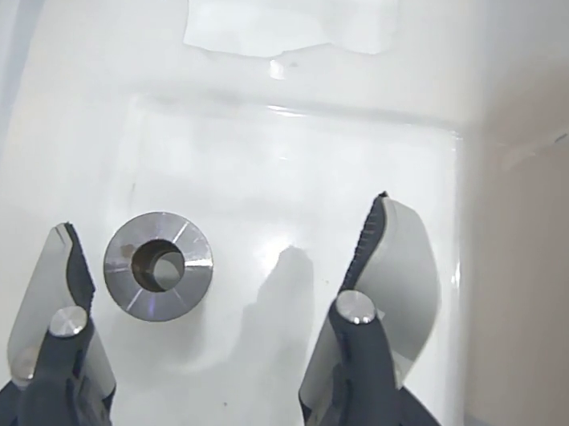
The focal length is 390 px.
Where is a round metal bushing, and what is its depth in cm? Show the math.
Pixel: (160, 256)
Edges: (109, 290), (207, 242)
Apparent span = √((207 - 109)² + (290 - 242)²) = 109 px
Physical span ≈ 3.7 cm
Depth = focal length × physical span / apparent span = 390 × 3.7 / 109 = 13.2 cm
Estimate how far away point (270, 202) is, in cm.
18.7
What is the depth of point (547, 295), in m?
0.131
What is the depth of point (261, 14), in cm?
13.5
